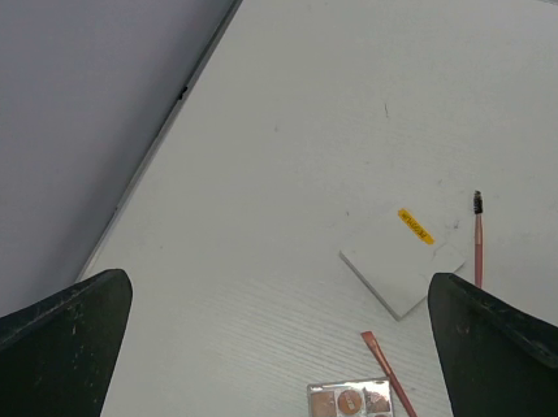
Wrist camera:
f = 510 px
Depth reading at the white card? Answer in cm.
42.0 cm

For the log: distance between the point at 176,372 and the point at 38,394? Answer in cm.
32.8 cm

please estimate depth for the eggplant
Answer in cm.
can't see any eggplant

please estimate depth for the point at 276,238
Answer in cm.
45.1 cm

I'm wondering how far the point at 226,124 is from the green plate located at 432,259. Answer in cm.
not in this picture

